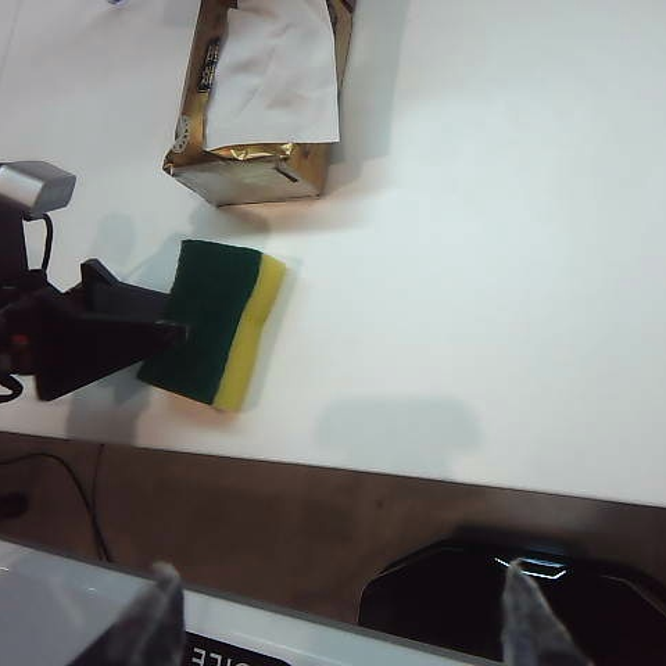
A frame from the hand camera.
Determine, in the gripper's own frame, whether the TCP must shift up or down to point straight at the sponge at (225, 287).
It's down.
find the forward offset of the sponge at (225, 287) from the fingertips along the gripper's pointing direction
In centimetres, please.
About 29.8 cm.
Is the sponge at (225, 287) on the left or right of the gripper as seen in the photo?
Confirmed: left.
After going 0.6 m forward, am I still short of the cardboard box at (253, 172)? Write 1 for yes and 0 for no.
0
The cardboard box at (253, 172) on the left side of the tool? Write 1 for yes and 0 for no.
1
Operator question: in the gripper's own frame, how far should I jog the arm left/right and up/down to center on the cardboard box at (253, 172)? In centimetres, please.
Shift 9.5 cm left and 4.3 cm down.
